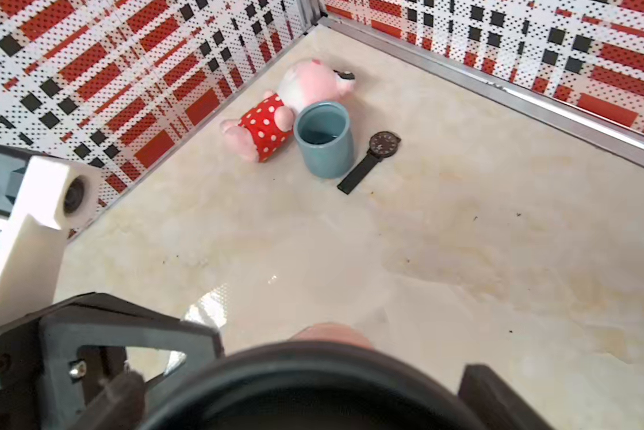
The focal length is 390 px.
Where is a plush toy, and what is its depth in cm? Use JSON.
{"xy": [256, 135], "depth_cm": 54.4}
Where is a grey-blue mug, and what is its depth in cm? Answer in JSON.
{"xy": [328, 162], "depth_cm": 51.5}
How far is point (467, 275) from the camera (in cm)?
43.7
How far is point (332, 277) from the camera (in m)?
0.474
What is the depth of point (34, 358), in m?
0.173
